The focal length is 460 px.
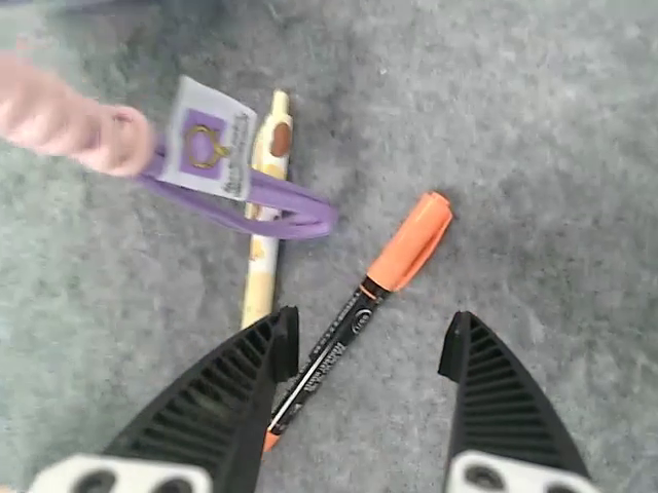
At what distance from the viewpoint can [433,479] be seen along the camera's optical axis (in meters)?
0.178

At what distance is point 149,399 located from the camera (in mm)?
207

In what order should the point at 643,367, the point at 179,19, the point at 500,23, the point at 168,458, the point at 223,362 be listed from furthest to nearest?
the point at 179,19, the point at 500,23, the point at 643,367, the point at 223,362, the point at 168,458

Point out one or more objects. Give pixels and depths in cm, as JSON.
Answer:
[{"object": "cream pen", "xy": [261, 269], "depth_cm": 19.0}, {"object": "orange-capped marker", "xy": [338, 338], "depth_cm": 18.2}]

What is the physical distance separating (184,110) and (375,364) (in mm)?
118

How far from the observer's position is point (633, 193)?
167mm

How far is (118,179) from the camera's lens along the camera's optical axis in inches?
8.66

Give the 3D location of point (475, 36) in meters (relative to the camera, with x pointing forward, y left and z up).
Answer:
(0.185, -0.054, 0.084)

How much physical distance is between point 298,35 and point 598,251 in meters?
0.151

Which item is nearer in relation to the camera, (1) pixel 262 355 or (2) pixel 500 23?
(1) pixel 262 355

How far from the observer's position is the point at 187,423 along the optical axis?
86 millimetres

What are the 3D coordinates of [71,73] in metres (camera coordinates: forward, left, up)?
(0.232, 0.134, 0.087)

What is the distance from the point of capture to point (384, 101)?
7.56 inches

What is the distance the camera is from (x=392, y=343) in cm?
18.4

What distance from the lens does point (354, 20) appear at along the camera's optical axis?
19.9cm

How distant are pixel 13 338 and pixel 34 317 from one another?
0.016 meters

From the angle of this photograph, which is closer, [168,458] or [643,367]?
[168,458]
